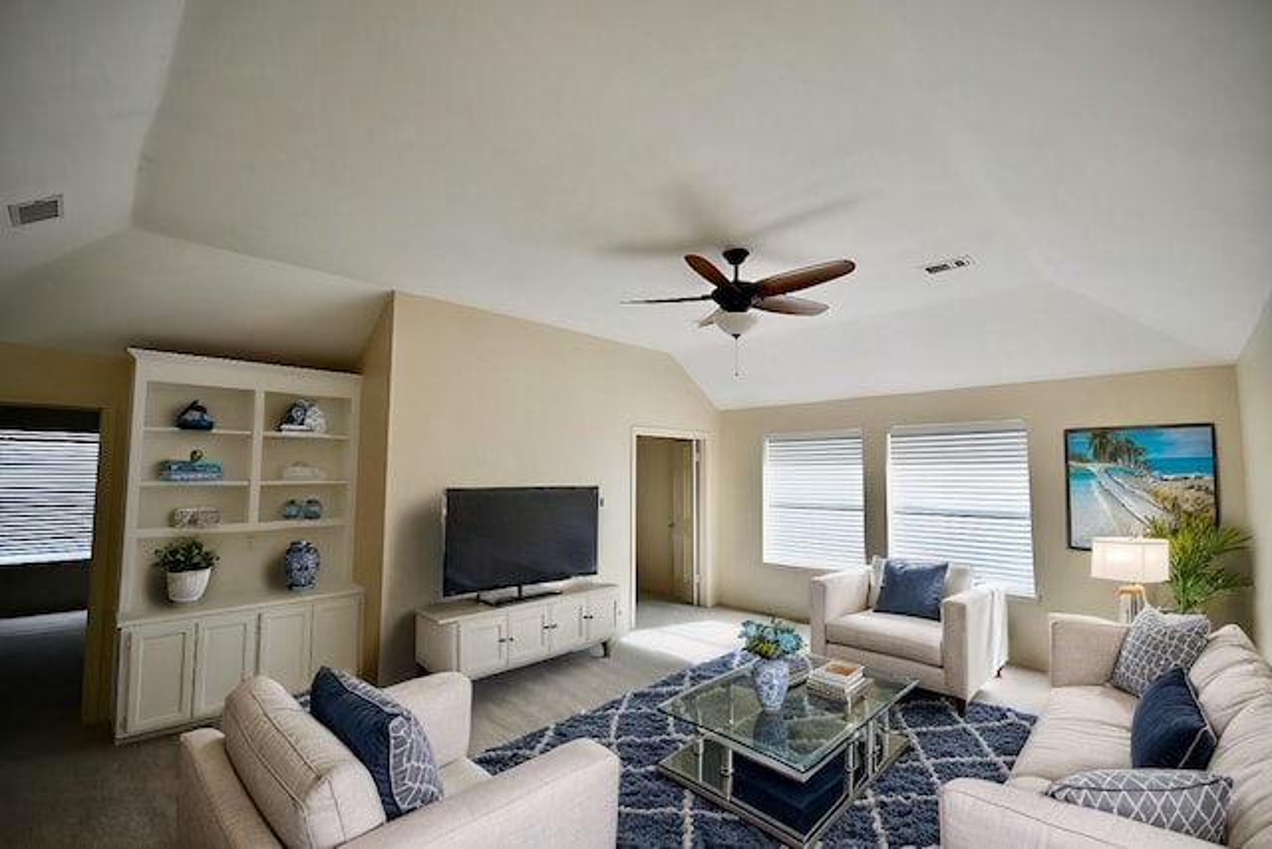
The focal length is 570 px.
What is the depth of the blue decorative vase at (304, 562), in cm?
397.7
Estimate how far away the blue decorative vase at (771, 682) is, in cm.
280.7
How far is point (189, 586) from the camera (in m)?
3.535
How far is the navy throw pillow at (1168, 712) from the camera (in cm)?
183.8
